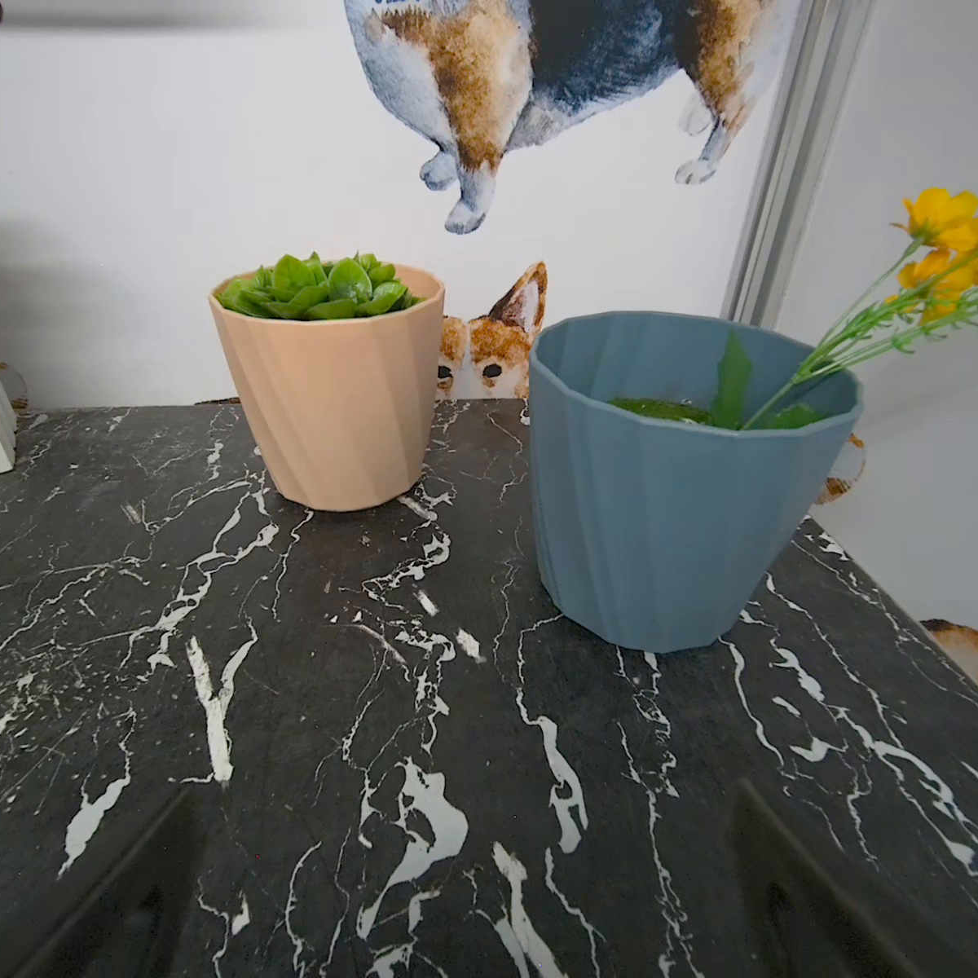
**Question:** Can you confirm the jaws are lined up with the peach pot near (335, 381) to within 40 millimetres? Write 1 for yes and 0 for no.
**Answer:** 0

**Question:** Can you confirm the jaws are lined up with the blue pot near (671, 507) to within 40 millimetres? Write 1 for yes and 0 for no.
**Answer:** 0

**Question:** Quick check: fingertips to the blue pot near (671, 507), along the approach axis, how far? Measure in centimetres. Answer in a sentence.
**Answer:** Depth-wise, along the approach, the blue pot near (671, 507) lies in front of the fingers by 12.7 centimetres.

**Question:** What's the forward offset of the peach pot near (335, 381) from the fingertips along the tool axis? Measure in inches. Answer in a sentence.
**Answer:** Looking down the gripper's axis, the fingertips are behind the peach pot near (335, 381) by 9.1 inches.

